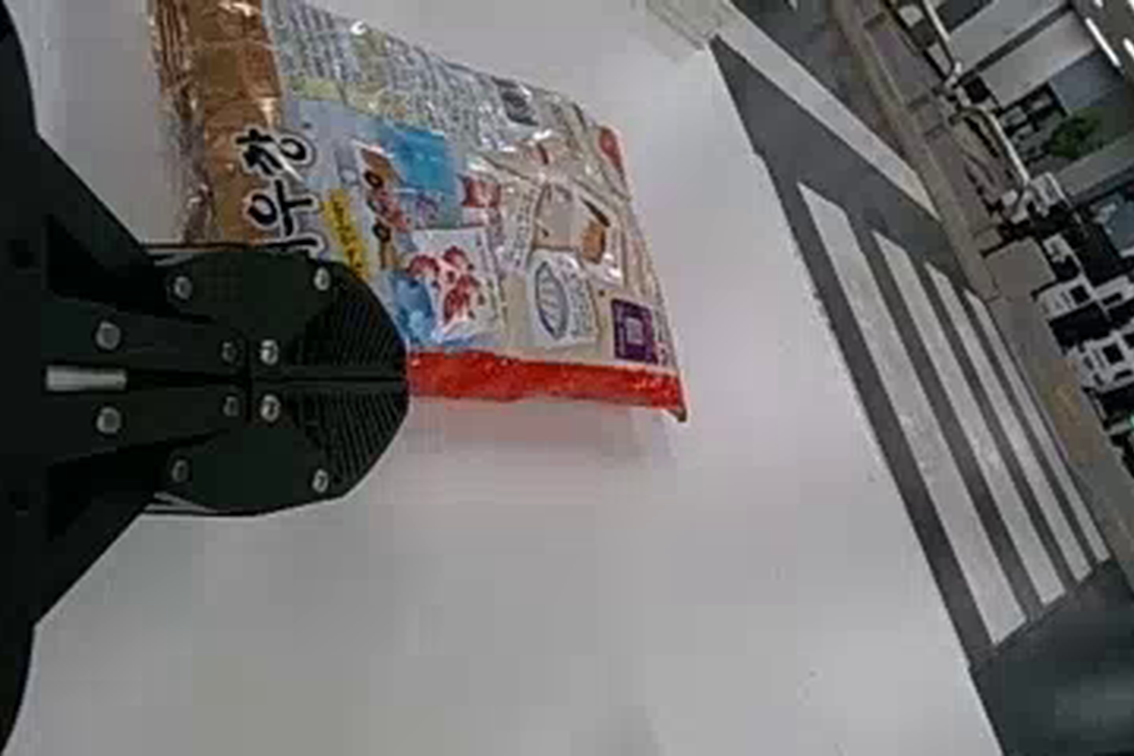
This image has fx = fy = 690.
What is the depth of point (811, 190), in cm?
354.9
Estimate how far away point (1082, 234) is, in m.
8.379
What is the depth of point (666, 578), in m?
0.312
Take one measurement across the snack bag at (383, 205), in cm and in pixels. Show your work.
Real size ≈ 19.3 cm
Endpoints: (179, 131), (664, 308)
Apparent size = √((664 − 179)² + (308 − 131)²) = 516 px
